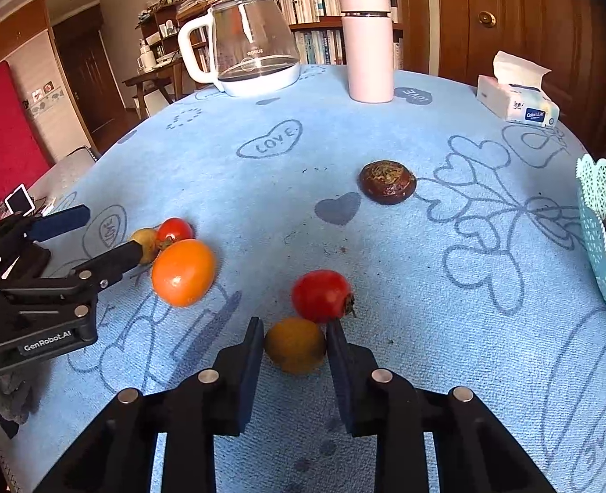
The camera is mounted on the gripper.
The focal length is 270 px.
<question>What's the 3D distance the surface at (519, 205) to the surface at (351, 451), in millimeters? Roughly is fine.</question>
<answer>219 mm.</answer>
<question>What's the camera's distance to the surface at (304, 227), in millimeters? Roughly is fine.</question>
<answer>182 mm.</answer>
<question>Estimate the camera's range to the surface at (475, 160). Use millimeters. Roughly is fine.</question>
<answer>213 mm.</answer>
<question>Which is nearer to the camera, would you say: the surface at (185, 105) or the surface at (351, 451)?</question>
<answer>The surface at (351, 451).</answer>
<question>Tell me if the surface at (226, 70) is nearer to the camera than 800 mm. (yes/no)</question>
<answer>Yes.</answer>
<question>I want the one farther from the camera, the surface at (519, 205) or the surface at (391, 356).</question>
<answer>The surface at (519, 205).</answer>
